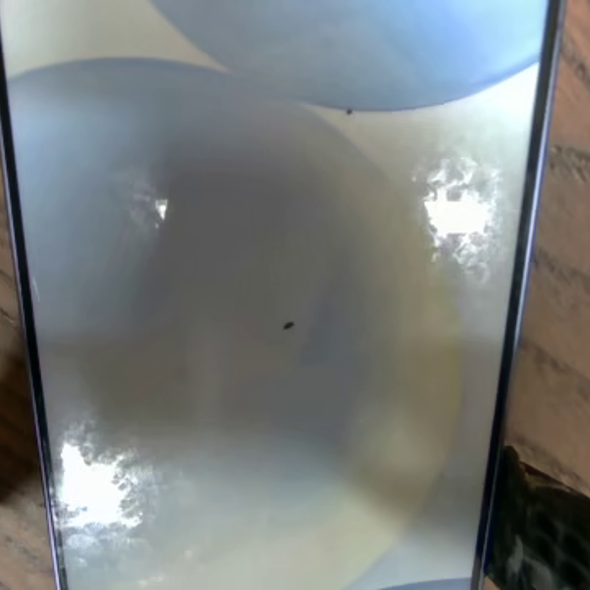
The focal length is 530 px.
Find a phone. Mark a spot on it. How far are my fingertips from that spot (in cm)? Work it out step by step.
Where the fingertips would meet: pixel (230, 484), depth ≈ 9.5 cm
Phone: pixel (272, 153), depth ≈ 7.8 cm
Forward = object depth − fingertip depth = 7.8 − 9.5 = -1.7 cm
Right of the fingertips ≈ 0.6 cm
Down from the fingertips ≈ -5.5 cm
Straight-line distance = √(forward² + right² + down²) = √((-1.7)² + 0.6² + (-5.5)²) = 5.8 cm
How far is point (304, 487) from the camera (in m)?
0.094
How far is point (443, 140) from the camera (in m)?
0.079
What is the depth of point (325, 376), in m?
0.088
